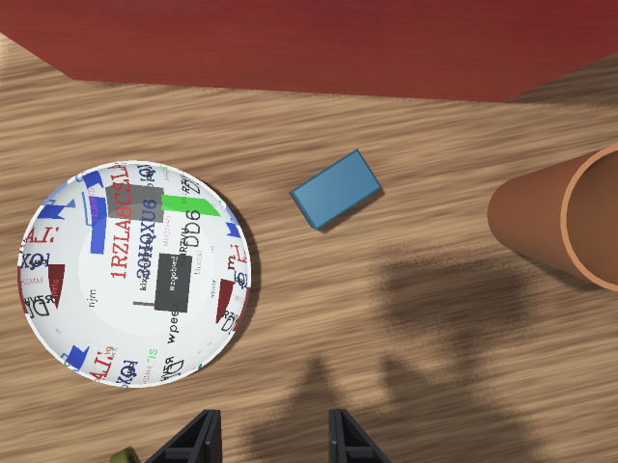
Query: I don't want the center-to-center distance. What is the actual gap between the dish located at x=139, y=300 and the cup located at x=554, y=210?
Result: 16.1 cm
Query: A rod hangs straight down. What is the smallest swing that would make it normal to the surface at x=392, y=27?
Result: 90°
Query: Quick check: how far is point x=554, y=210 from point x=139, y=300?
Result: 25.5 cm
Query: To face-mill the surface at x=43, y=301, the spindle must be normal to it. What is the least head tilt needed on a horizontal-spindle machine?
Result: 38°
